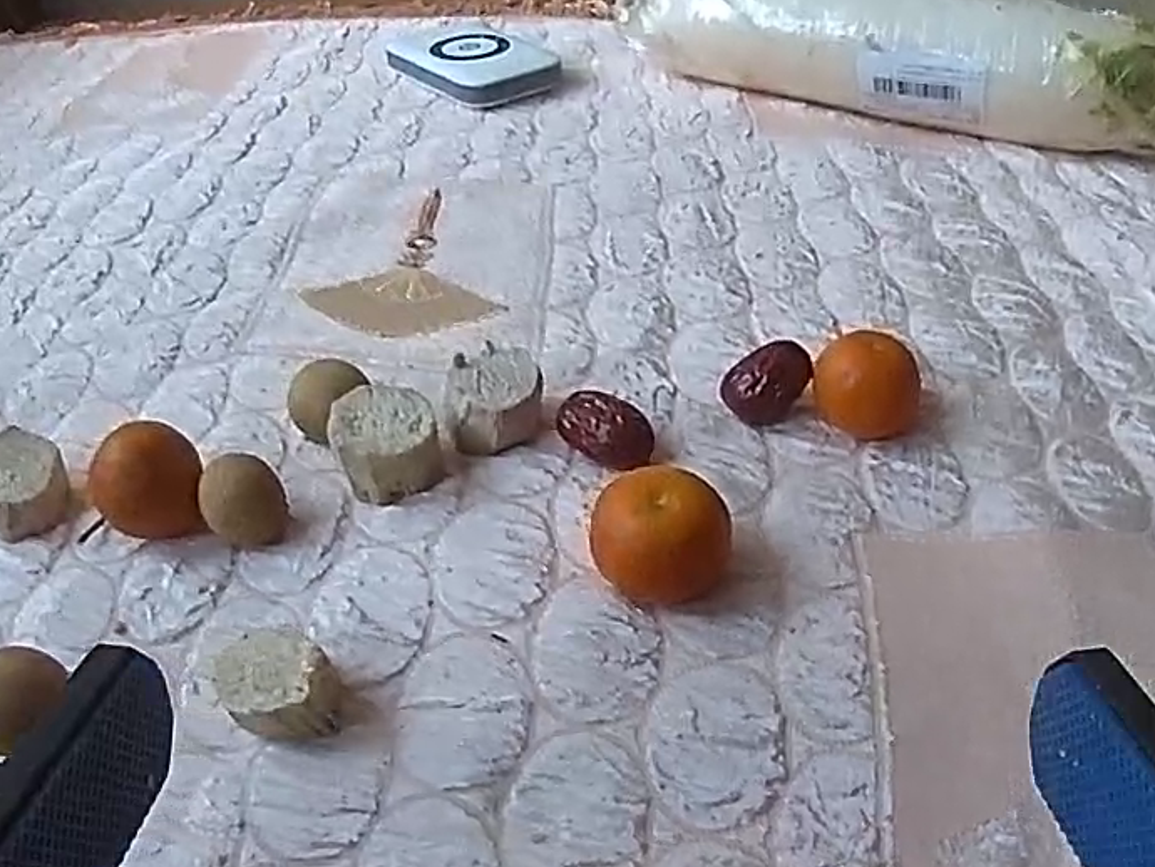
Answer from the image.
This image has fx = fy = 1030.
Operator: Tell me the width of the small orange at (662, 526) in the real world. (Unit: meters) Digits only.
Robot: 0.034
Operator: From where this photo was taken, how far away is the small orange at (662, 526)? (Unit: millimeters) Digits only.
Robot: 238
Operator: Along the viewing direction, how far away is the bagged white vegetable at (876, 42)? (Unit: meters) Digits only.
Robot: 0.441
